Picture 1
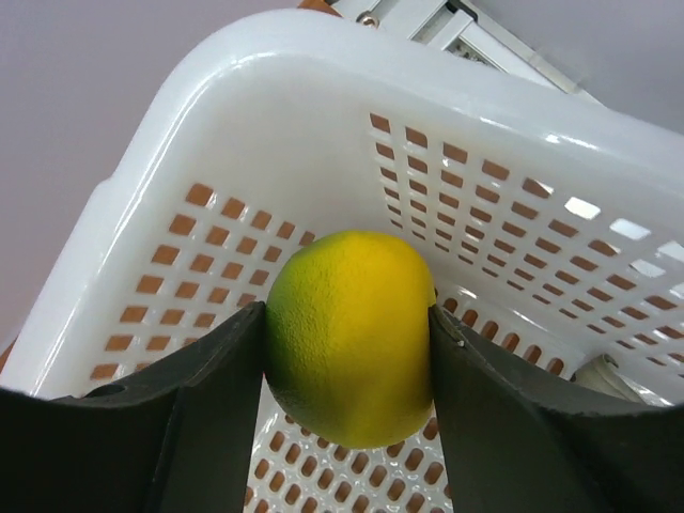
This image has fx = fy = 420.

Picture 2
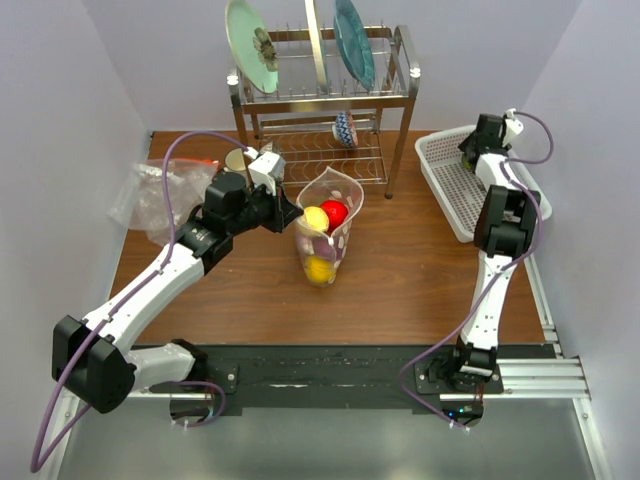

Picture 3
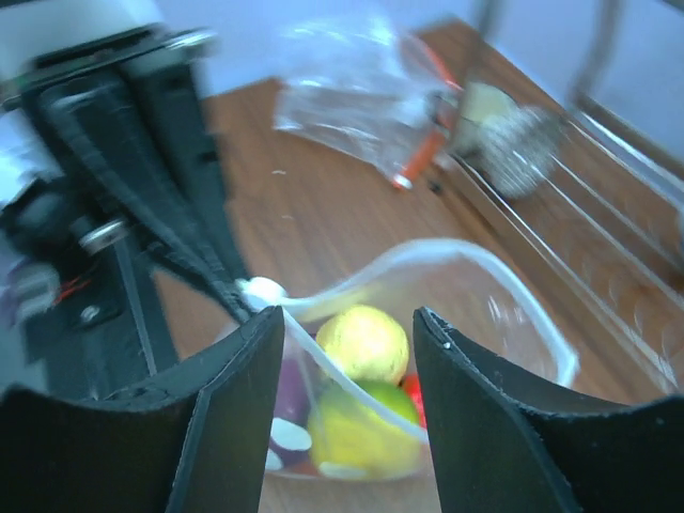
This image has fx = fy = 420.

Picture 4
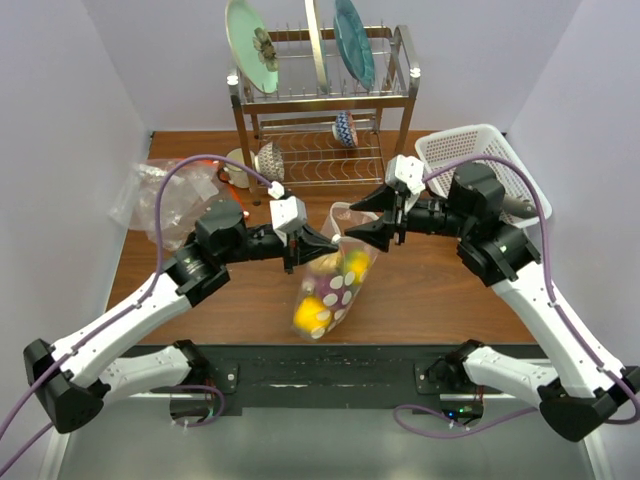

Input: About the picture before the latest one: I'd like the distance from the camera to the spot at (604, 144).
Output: approx. 64.4cm
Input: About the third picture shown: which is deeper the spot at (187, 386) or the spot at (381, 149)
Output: the spot at (381, 149)
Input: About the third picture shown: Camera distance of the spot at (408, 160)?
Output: approx. 63.1cm
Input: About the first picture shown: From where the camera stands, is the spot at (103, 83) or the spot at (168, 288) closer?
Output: the spot at (168, 288)
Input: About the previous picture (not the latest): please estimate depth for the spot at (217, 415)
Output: approx. 7.6cm
